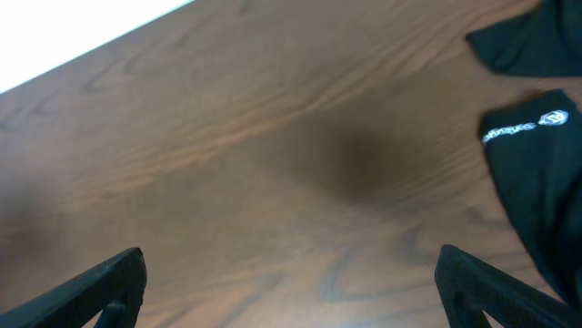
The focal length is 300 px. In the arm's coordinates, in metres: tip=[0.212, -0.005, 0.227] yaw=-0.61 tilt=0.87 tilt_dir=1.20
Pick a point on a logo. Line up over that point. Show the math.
Logo: at (556, 117)
Going straight down, the gripper lands at: (351, 285)
Gap right in the picture ≈ 0.212 m
Gap up in the picture ≈ 0.151 m
Picture right, in the arm's axes = (cos(yaw), sin(yaw)) = (cos(-0.61), sin(-0.61)) = (0.820, -0.573)
Picture up, in the arm's axes = (-sin(yaw), cos(yaw)) = (0.573, 0.820)
Move = gap right * picture right + gap up * picture up = 0.212 * (0.820, -0.573) + 0.151 * (0.573, 0.820) = (0.260, 0.002) m
New position = tip + move = (0.212, -0.005) + (0.260, 0.002) = (0.472, -0.003) m
Distance to move = sqrt(0.260^2 + 0.002^2) = 0.260 m
Lined up already (within 0.02 m)? 0.260 >= 0.02, so no
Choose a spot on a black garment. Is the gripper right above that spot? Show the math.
Black garment: at (530, 46)
Going straight down, the gripper lands at: (351, 285)
Gap right in the picture ≈ 0.227 m
Gap up in the picture ≈ 0.257 m
Picture right, in the arm's axes = (cos(yaw), sin(yaw)) = (cos(-0.61), sin(-0.61)) = (0.820, -0.573)
Picture up, in the arm's axes = (-sin(yaw), cos(yaw)) = (0.573, 0.820)
Move = gap right * picture right + gap up * picture up = 0.227 * (0.820, -0.573) + 0.257 * (0.573, 0.820) = (0.333, 0.081) m
New position = tip + move = (0.212, -0.005) + (0.333, 0.081) = (0.545, 0.076) m
Distance to move = sqrt(0.333^2 + 0.081^2) = 0.343 m
Lined up (within 0.02 m)? 0.343 >= 0.02, so no
